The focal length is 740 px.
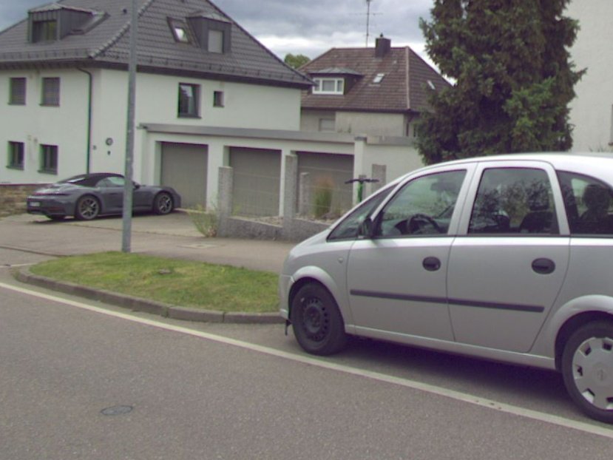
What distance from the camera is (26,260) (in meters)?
15.2

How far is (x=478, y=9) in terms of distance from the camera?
40.3 feet

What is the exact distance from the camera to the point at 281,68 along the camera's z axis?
1446 inches

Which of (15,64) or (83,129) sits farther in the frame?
(15,64)

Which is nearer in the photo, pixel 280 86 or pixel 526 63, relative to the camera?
pixel 526 63

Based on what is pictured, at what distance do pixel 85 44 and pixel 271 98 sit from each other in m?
8.45

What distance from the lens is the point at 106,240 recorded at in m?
18.3

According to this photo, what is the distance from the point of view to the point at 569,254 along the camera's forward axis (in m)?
4.32

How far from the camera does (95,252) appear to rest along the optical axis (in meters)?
15.7

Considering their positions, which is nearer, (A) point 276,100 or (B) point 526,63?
(B) point 526,63

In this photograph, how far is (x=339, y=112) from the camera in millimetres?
43911

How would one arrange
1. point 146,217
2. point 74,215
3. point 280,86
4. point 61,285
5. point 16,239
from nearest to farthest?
point 61,285 → point 16,239 → point 74,215 → point 146,217 → point 280,86

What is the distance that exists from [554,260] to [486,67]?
8.39m

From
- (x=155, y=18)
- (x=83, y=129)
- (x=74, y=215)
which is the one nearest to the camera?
(x=74, y=215)

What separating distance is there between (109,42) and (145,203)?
11066 millimetres

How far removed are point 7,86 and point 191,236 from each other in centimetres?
1987

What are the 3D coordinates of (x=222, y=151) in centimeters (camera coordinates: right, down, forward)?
(-256, -243, 2386)

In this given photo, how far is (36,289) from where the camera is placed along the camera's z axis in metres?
10.6

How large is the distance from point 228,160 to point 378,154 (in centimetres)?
549

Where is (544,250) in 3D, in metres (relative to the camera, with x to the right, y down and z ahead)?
(1.49, 0.13, 4.49)

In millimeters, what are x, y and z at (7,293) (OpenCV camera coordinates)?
(-3961, 799, 10902)

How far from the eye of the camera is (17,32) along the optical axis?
39.9 meters

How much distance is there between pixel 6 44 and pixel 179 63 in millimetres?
11585
